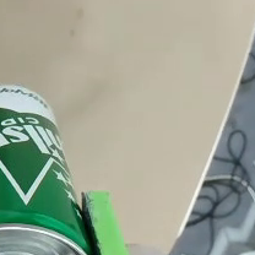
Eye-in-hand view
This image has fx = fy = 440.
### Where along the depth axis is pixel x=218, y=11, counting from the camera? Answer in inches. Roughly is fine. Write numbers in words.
Twenty-one inches.

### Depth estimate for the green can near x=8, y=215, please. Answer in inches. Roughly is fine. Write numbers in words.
Four inches.

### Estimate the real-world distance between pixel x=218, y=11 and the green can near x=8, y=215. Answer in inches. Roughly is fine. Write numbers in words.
Nineteen inches.

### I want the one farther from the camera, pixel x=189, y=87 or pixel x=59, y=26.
Pixel x=189, y=87.

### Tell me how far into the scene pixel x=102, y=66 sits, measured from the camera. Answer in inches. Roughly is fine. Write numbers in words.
Twenty inches.

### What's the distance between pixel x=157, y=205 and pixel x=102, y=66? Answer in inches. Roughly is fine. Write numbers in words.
Eight inches.

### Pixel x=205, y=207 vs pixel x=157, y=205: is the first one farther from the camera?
Yes.

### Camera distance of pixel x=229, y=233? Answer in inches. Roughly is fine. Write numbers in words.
Seventy-two inches.

